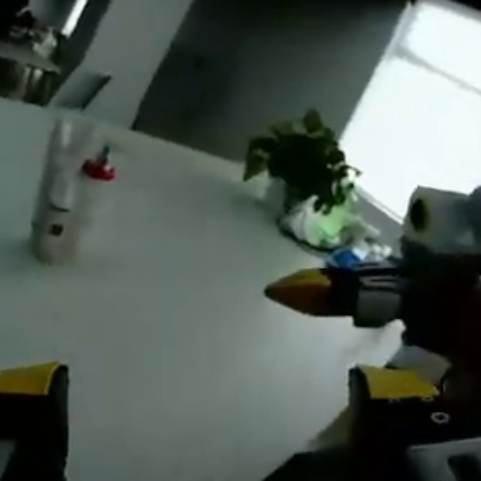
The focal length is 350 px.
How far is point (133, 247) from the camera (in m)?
0.54
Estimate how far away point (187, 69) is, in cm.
344.5
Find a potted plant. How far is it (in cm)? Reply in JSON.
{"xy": [300, 154], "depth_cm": 110.6}
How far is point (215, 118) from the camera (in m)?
3.19
